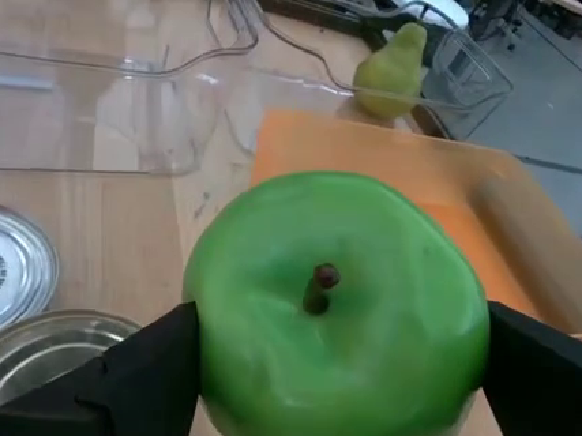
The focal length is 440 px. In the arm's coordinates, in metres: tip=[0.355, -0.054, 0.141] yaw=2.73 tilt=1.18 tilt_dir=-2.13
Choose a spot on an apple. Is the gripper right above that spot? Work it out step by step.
Apple: at (331, 323)
Going straight down, the gripper lands at: (336, 318)
Gap right in the picture ≈ -0.008 m
Gap up in the picture ≈ -0.013 m
Picture right, in the arm's axes = (cos(yaw), sin(yaw)) = (cos(2.73), sin(2.73)) = (-0.916, 0.400)
Picture up, in the arm's axes = (-sin(yaw), cos(yaw)) = (-0.400, -0.916)
Move = gap right × picture right + gap up × picture up = -0.008 × (-0.916, 0.400) + (-0.013) × (-0.400, -0.916) = (0.013, 0.009) m
New position = tip + move = (0.355, -0.054) + (0.013, 0.009) = (0.368, -0.045) m
Distance to move = √(0.013² + 0.009²) = 0.016 m
Lined up (within 0.02 m)? 0.016 < 0.02, so yes
